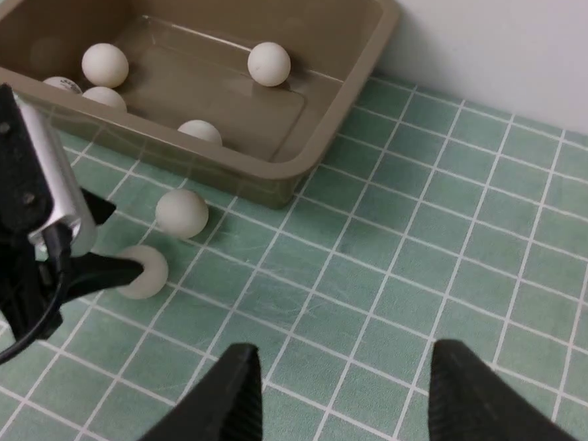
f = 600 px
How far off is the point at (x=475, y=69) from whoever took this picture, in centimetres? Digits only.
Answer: 54.7
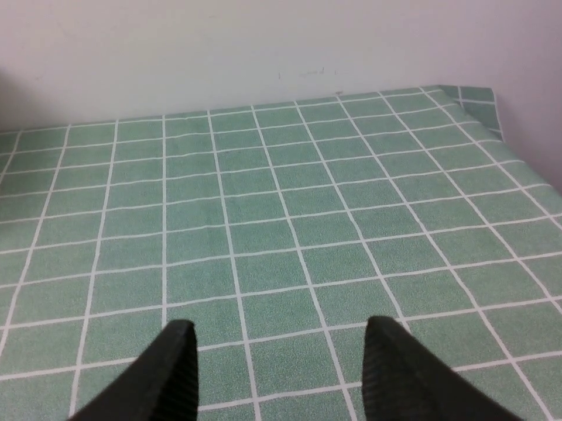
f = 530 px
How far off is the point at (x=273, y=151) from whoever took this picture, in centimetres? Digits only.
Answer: 50.0
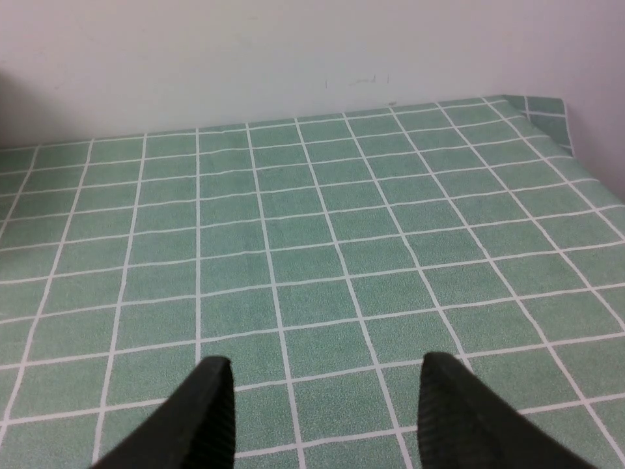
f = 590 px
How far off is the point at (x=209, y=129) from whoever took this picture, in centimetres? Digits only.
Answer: 57.0
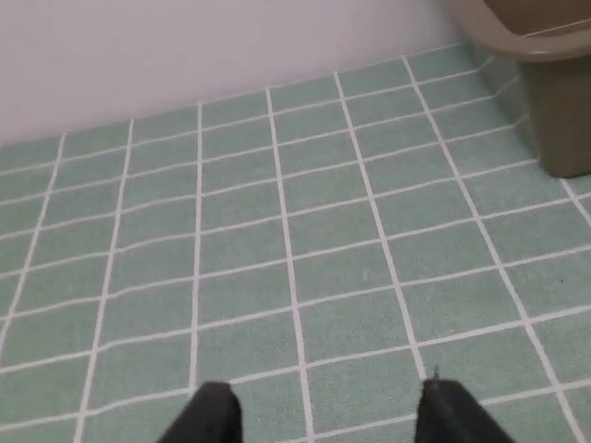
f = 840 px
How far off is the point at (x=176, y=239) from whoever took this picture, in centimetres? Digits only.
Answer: 45.3
